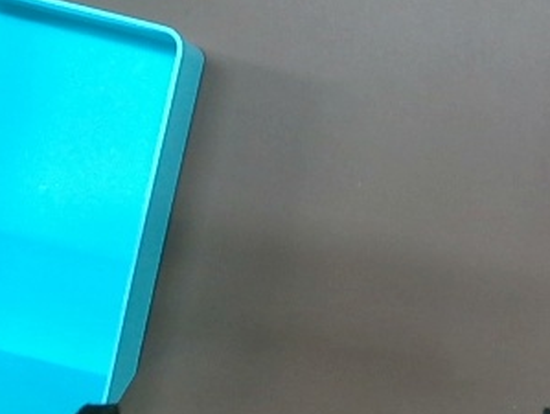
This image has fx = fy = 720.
**Question:** The surface at (306, 153) is how far from the surface at (354, 374)? Give it in centimeters. Roughly is fine. Answer in a sentence.
**Answer:** I'd say 20 centimetres.

**Question:** The surface at (138, 339) is how far from the surface at (543, 293)? Give it in centimeters. Roughly is fine. Answer in a sentence.
**Answer:** I'd say 35 centimetres.

**Question:** The surface at (243, 94) is how far from the surface at (39, 0)? Give it in centimeters. Roughly is fine. Answer in a sentence.
**Answer:** I'd say 17 centimetres.

